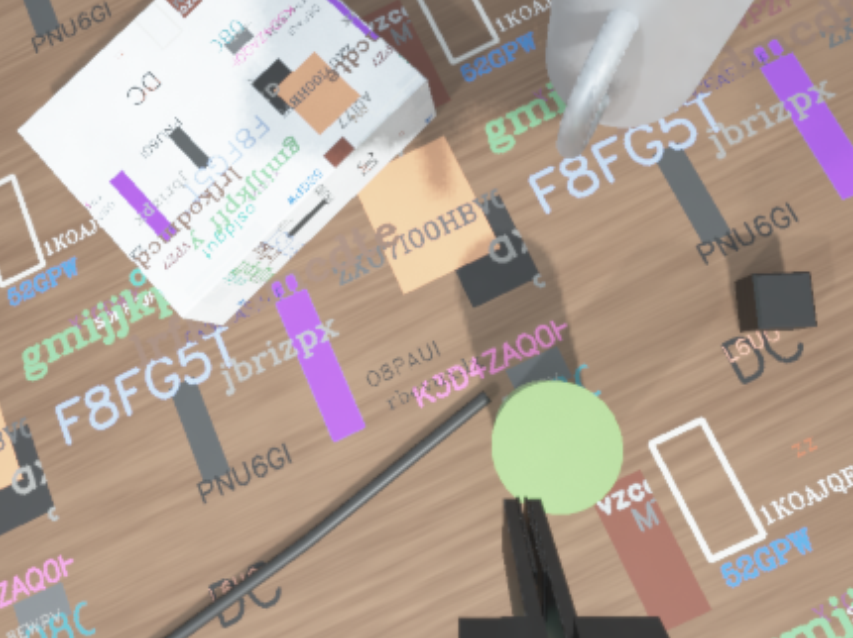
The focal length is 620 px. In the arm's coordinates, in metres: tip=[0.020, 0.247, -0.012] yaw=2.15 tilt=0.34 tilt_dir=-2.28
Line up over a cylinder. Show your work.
Cylinder: pixel (556, 446)
Spot straight below the gripper: (516, 482)
Offset right in the image ≈ 0.013 m
Offset up in the image ≈ 0.011 m
Image right, in the arm's axes = (cos(yaw), sin(yaw)) = (cos(2.15), sin(2.15)) = (-0.547, 0.837)
Image up, in the arm's axes = (-sin(yaw), cos(yaw)) = (-0.837, -0.547)
Move = offset right × image right + offset up × image up = 0.013 × (-0.547, 0.837) + 0.011 × (-0.837, -0.547) = (-0.016, 0.005) m
Goal = tip + move = (0.020, 0.247) + (-0.016, 0.005) = (0.004, 0.252) m
Length of the move = √((-0.016)² + 0.005²) = 0.017 m
Lined up already (within 0.02 m)? 0.017 < 0.02, so yes
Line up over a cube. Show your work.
Cube: pixel (776, 302)
Spot straight below the gripper: (516, 482)
Offset right in the image ≈ 0.100 m
Offset up in the image ≈ 0.059 m
Image right, in the arm's axes = (cos(yaw), sin(yaw)) = (cos(2.15), sin(2.15)) = (-0.547, 0.837)
Image up, in the arm's axes = (-sin(yaw), cos(yaw)) = (-0.837, -0.547)
Move = offset right × image right + offset up × image up = 0.100 × (-0.547, 0.837) + 0.059 × (-0.837, -0.547) = (-0.104, 0.051) m
Goal = tip + move = (0.020, 0.247) + (-0.104, 0.051) = (-0.084, 0.298) m
Length of the move = √((-0.104)² + 0.051²) = 0.116 m
Lined up already (within 0.02 m)? 0.116 ≥ 0.02, so no
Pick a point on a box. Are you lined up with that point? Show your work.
Box: pixel (231, 123)
Spot straight below the gripper: (516, 482)
Offset right in the image ≈ -0.111 m
Offset up in the image ≈ 0.135 m
Image right, in the arm's axes = (cos(yaw), sin(yaw)) = (cos(2.15), sin(2.15)) = (-0.547, 0.837)
Image up, in the arm's axes = (-sin(yaw), cos(yaw)) = (-0.837, -0.547)
Move = offset right × image right + offset up × image up = -0.111 × (-0.547, 0.837) + 0.135 × (-0.837, -0.547) = (-0.052, -0.167) m
Goal = tip + move = (0.020, 0.247) + (-0.052, -0.167) = (-0.032, 0.080) m
Length of the move = √((-0.052)² + (-0.167)²) = 0.175 m
Lined up (within 0.02 m)? 0.175 ≥ 0.02, so no
